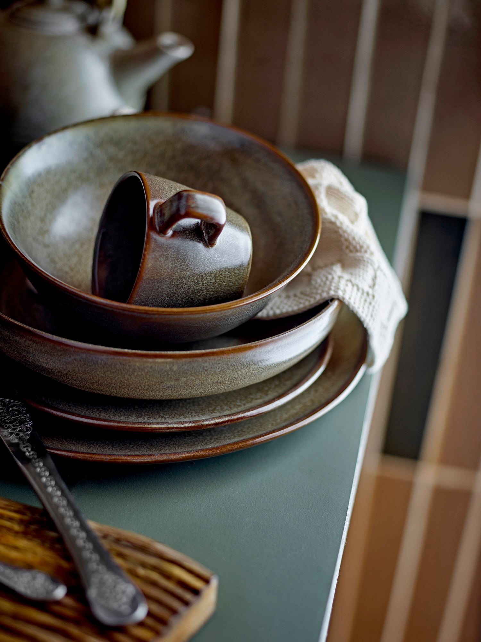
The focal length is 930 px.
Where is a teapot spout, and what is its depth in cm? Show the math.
Pixel: (147, 65)
Endpoints: (117, 89), (183, 36)
Size in the image = sqrt((183 - 117)^2 + (89 - 36)^2) = 85 px
Actual size ≈ 6.9 cm
Depth = focal length * actual size / size in the image = 930 * 6.9 / 85 = 75.5 cm
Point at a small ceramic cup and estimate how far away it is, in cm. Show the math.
Pixel: (168, 246)
Endpoints: (98, 232), (250, 261)
Size in the image = sqrt((250 - 98)^2 + (261 - 232)^2) = 155 px
Actual size ≈ 8.8 cm
Depth = focal length * actual size / size in the image = 930 * 8.8 / 155 = 52.8 cm
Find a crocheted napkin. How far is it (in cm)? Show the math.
Pixel: (346, 264)
Endpoints: (317, 160), (375, 368)
Size in the image = sqrt((375 - 317)^2 + (368 - 160)^2) = 216 px
Actual size ≈ 13.6 cm
Depth = focal length * actual size / size in the image = 930 * 13.6 / 216 = 58.6 cm
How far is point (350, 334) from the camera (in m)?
0.60
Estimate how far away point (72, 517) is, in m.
0.45
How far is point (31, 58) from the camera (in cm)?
73.0
